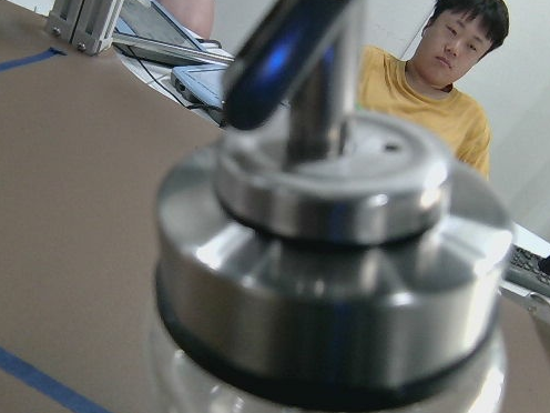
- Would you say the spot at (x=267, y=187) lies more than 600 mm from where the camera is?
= no
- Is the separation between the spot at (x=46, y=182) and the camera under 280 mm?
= no
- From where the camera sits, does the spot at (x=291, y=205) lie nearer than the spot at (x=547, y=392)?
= yes
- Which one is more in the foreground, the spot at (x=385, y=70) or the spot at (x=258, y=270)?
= spot at (x=258, y=270)
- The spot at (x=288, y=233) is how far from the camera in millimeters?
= 235
